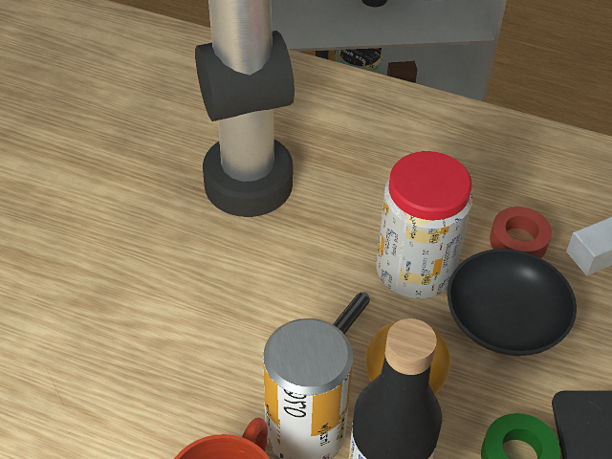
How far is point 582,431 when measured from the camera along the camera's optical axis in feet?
2.64

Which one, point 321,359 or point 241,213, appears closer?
point 321,359

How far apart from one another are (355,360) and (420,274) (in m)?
0.10

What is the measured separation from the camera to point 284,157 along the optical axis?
96.3 centimetres

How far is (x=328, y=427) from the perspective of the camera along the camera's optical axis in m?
0.74

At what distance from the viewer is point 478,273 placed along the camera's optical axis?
902mm

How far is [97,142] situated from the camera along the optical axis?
1.02m

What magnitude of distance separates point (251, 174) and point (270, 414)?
268 millimetres

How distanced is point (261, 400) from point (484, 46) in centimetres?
116.4

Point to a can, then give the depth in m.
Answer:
(307, 389), 0.698 m

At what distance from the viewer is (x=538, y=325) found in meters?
0.88

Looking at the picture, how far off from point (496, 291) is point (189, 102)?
0.39m

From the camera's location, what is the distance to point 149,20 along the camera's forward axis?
1.15 metres

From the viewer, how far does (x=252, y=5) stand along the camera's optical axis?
792 millimetres

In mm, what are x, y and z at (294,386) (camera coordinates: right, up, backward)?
(-9, -112, -699)

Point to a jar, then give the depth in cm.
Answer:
(423, 224), 81.5 cm

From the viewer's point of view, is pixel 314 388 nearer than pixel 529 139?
Yes

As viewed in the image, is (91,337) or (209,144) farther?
(209,144)

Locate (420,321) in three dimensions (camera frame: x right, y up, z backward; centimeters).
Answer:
(7.0, -5.7, -60.3)
